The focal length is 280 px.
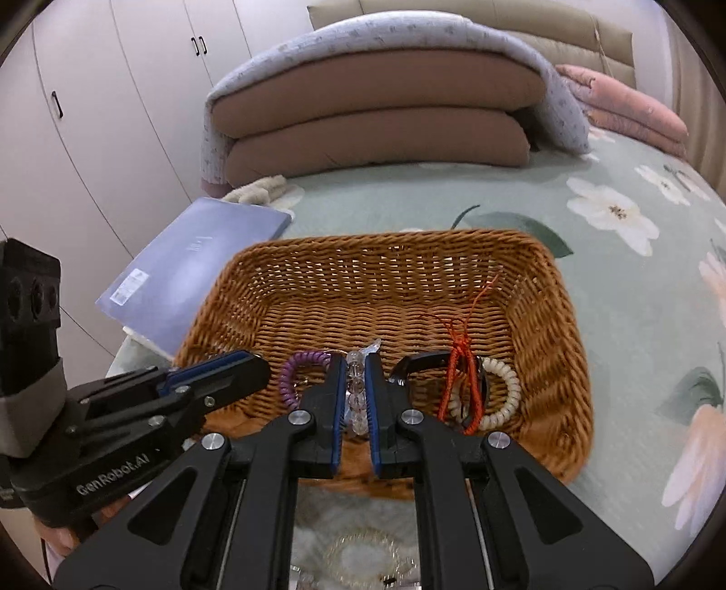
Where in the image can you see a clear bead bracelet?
(356, 386)

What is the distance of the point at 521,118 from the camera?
1.395ft

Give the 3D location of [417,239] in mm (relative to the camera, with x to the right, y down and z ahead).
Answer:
(52, -42, 221)

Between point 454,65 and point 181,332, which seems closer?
point 181,332

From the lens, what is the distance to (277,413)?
0.20 m

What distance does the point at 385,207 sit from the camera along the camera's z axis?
379 mm

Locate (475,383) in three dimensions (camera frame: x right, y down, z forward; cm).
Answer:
(7.0, 5.3, 14.4)

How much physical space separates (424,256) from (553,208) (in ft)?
0.85

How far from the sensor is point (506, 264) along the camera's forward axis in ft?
0.68

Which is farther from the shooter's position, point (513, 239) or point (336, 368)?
point (513, 239)

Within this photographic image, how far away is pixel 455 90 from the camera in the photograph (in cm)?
35.7

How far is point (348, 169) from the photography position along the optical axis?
49.0cm

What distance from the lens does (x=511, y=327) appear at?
20.5 centimetres

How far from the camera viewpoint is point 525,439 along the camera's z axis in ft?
0.46

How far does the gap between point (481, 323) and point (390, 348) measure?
79 mm

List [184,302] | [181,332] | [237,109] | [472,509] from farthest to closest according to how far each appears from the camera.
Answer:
[237,109], [184,302], [181,332], [472,509]

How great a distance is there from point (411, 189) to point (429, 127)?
0.13 m

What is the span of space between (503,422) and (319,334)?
0.16 meters
